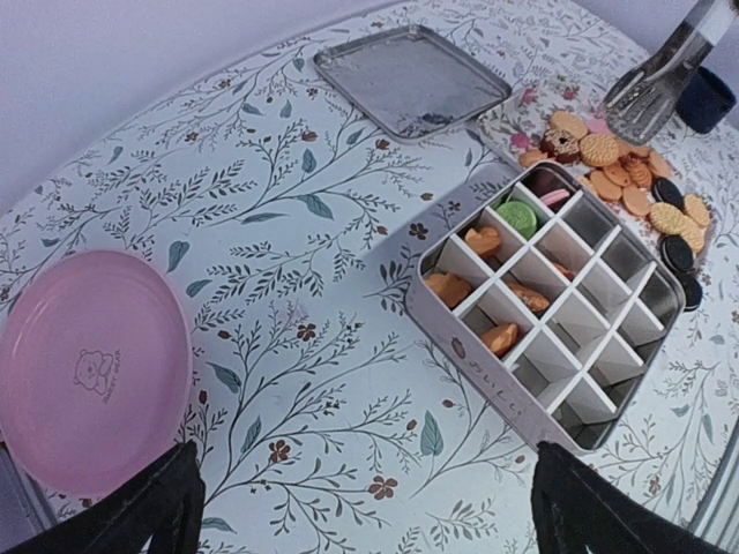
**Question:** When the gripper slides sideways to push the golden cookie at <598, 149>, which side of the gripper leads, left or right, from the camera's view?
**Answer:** Right.

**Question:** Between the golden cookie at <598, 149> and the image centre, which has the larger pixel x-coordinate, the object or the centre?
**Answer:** The object.

